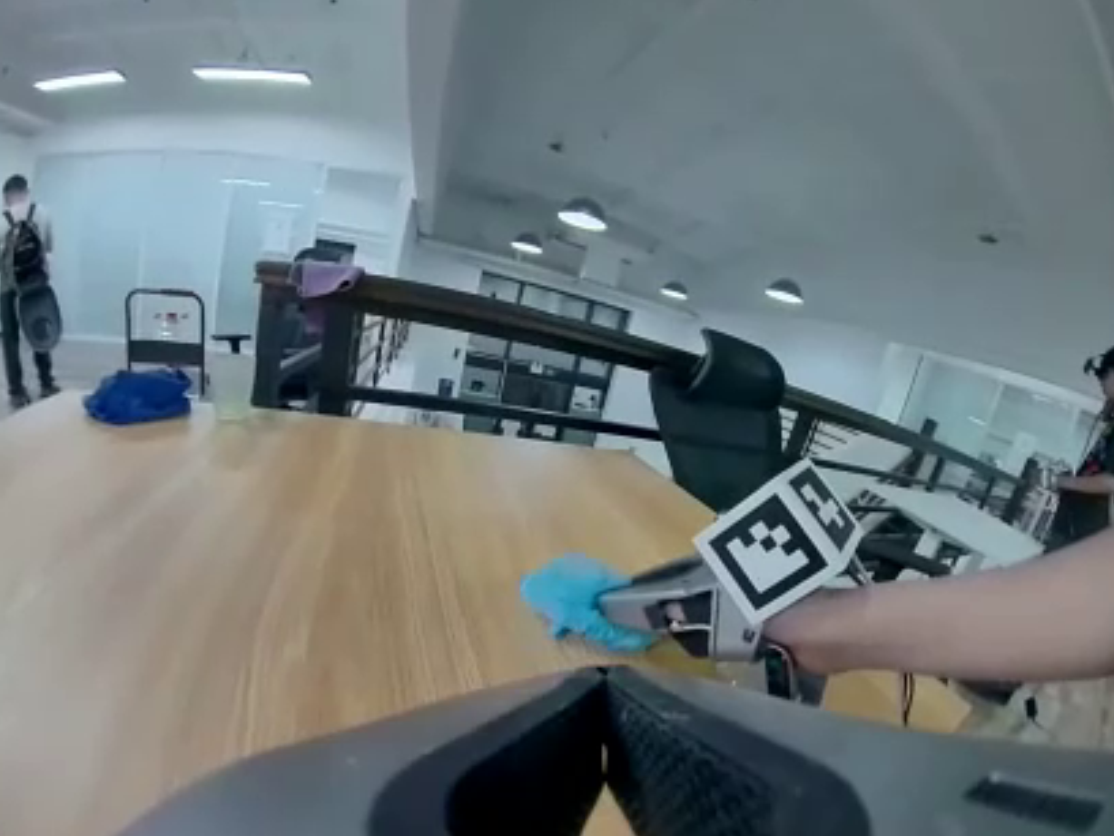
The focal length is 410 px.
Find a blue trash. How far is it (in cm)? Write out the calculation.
Pixel: (570, 595)
Edge pixels: (561, 560), (605, 648)
Span in the image = sqrt((605 - 561)^2 + (648 - 560)^2) = 98 px
Real span: about 8.6 cm
Depth = focal length * real span / span in the image = 410 * 8.6 / 98 = 36.0 cm
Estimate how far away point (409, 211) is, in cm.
431.3
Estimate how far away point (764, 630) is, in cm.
25.9
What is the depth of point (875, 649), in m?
0.219
